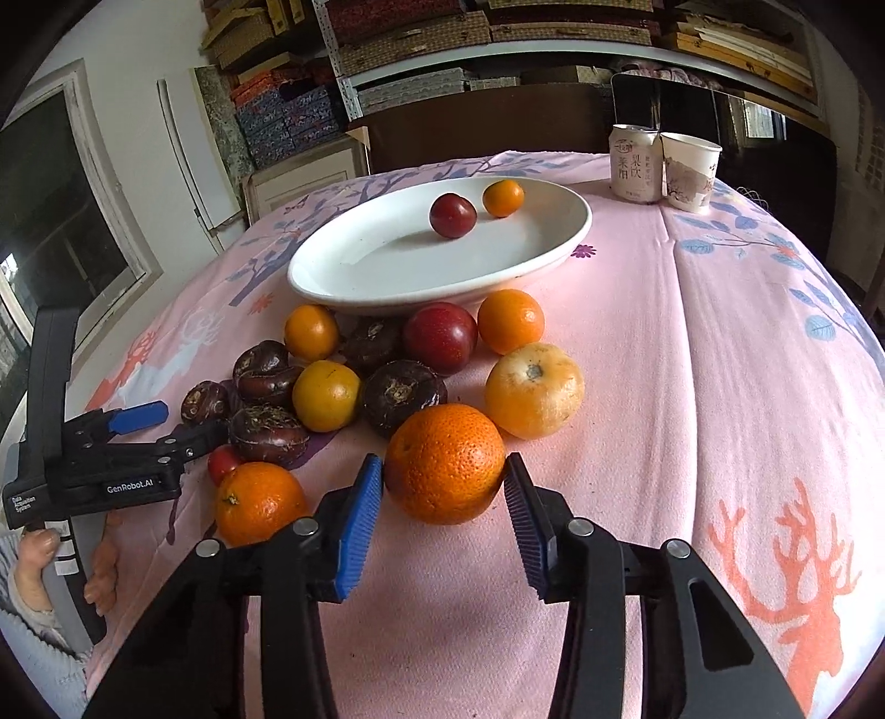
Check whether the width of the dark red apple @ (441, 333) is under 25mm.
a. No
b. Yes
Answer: a
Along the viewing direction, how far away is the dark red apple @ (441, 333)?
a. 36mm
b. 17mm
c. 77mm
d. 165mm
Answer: d
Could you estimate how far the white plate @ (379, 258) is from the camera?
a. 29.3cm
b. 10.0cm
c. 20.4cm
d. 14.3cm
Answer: a
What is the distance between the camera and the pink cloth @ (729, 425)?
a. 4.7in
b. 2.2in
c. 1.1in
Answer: a
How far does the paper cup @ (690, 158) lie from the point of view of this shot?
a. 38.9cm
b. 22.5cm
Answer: b
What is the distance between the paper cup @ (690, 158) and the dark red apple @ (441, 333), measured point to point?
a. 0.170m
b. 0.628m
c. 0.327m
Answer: c
